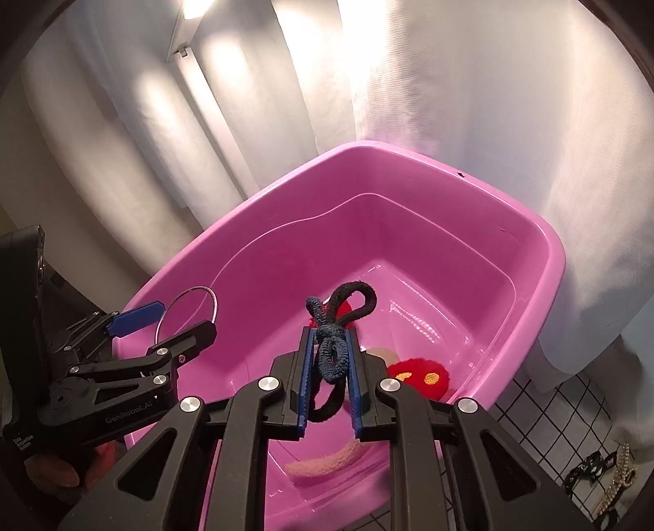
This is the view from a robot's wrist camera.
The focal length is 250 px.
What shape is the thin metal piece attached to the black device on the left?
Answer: A round ring
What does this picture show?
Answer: Black gripper jaws hold a dark knotted cord over a pink plastic tub with a few soft-looking items inside, in front of a pale curtain.
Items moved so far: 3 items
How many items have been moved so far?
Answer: So far, 3 items have been moved.
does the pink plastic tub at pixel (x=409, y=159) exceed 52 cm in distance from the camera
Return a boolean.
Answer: false
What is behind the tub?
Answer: A pale, draped curtain hangs behind the tub.
